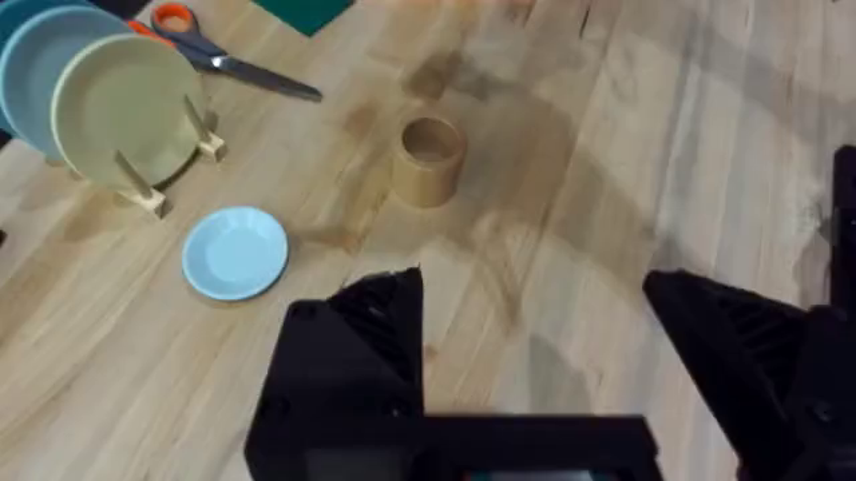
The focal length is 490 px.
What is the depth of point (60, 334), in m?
0.351
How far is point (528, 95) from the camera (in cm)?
48.3
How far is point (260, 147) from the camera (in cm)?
43.2
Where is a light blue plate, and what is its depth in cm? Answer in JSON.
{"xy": [236, 245], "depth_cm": 38.7}
